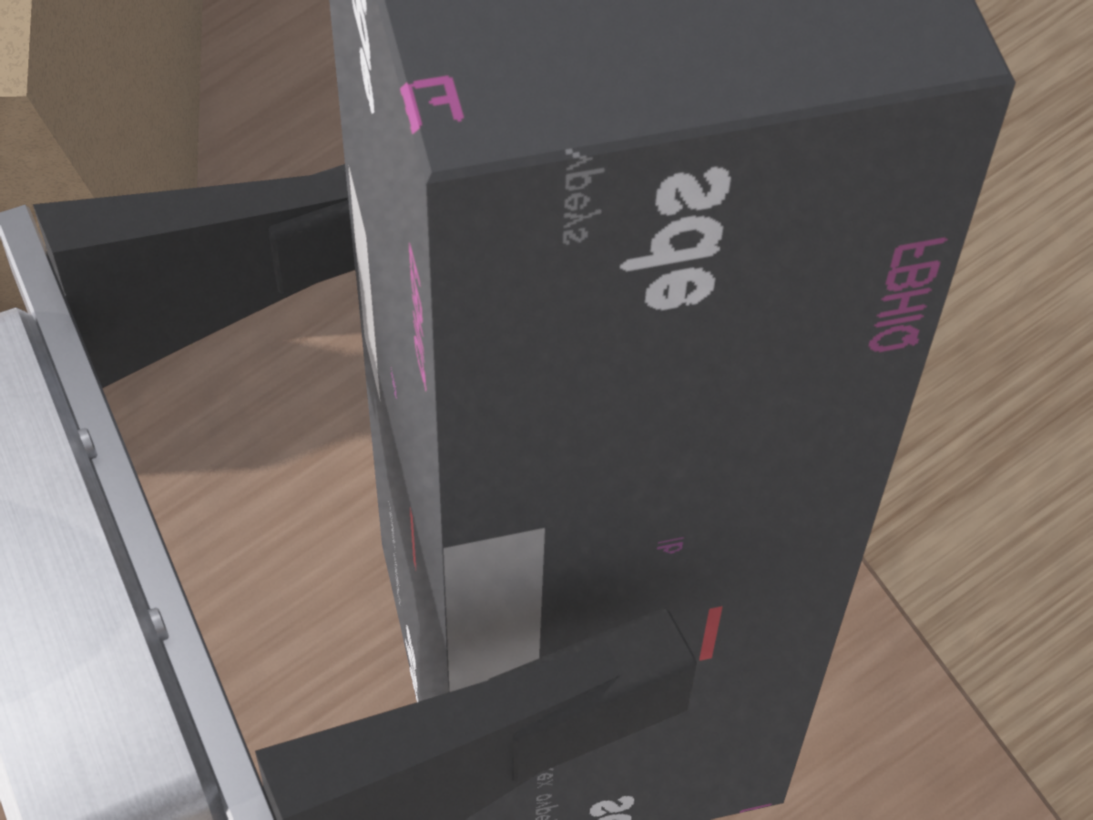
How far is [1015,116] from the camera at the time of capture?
171.8 cm

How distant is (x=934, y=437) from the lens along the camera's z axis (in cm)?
164.5

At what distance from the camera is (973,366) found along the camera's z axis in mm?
1660

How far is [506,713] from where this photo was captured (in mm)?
277

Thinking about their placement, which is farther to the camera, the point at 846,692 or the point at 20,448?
the point at 846,692

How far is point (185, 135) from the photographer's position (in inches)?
28.12

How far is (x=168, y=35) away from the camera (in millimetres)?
689

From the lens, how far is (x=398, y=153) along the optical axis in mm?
232

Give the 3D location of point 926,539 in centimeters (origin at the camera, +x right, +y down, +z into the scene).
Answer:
(31.3, 10.7, 162.3)

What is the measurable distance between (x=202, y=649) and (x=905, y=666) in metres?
0.44

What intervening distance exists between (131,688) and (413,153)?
0.334 ft

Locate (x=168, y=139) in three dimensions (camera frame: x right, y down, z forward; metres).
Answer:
(-0.131, -0.094, 0.685)

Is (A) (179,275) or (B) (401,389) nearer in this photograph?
(B) (401,389)

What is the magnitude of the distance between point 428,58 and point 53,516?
0.11m

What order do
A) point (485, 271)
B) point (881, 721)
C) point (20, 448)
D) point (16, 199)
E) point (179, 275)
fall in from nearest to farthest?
point (485, 271) → point (20, 448) → point (179, 275) → point (16, 199) → point (881, 721)

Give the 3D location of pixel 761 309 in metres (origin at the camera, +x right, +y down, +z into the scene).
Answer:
(0.027, -0.013, 0.245)

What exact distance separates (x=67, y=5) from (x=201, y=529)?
21.6 centimetres

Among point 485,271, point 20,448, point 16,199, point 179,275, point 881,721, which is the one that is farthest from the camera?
point 881,721

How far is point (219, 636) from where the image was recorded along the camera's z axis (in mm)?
690

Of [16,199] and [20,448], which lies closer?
[20,448]

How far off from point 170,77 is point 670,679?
0.46m

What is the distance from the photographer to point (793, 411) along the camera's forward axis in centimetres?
26.8

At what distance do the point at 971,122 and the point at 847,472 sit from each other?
75mm
